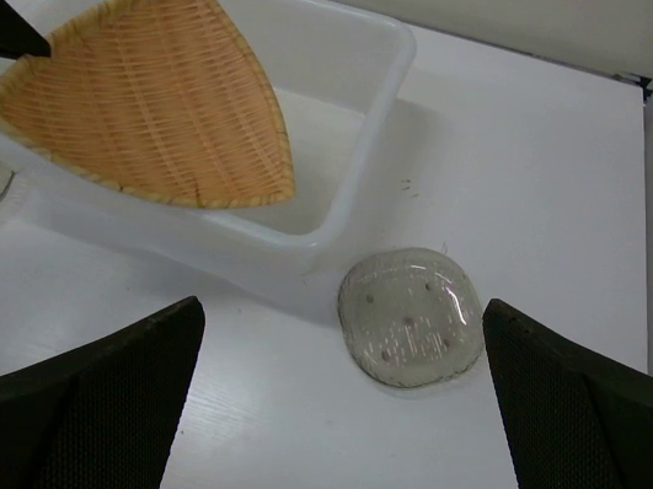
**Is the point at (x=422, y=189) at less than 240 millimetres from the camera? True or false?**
False.

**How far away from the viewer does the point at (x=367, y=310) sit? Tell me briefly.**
About 494 millimetres from the camera.

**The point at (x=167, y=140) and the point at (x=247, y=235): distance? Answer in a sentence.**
It's about 101 millimetres.

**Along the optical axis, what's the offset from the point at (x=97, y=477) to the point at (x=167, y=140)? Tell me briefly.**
by 307 millimetres

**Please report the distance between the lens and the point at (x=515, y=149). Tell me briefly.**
Roughly 609 millimetres.

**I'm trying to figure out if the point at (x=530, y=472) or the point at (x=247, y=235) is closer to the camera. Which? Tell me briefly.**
Closer: the point at (x=530, y=472)

